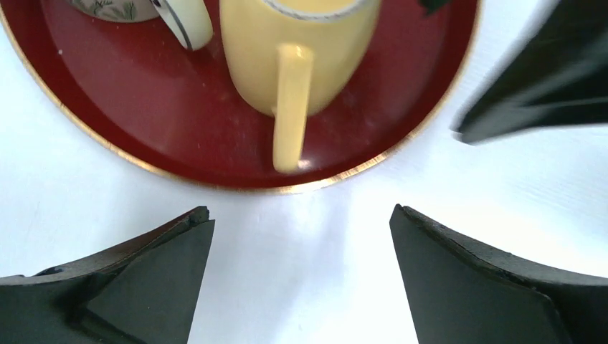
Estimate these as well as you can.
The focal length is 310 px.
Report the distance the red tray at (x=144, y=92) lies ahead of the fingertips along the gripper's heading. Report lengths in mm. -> 86 millimetres
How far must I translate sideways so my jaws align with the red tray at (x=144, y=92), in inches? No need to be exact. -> left by 4 inches
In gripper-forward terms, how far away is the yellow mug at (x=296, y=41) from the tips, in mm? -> 37 millimetres
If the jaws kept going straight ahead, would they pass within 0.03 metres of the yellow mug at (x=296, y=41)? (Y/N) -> N
